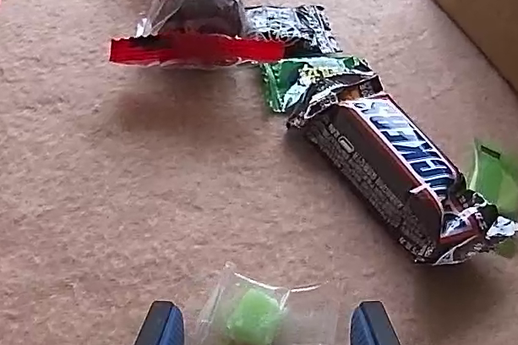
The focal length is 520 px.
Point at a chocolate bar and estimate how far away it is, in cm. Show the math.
Pixel: (350, 117)
Edge pixels: (368, 203), (431, 142)
Size in the image = sqrt((431 - 368)^2 + (203 - 142)^2) = 88 px
True size ≈ 2.8 cm
Depth = focal length * true size / size in the image = 520 * 2.8 / 88 = 16.5 cm
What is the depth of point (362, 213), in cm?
16.1
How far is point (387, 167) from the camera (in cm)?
15.3
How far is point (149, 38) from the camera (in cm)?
15.7
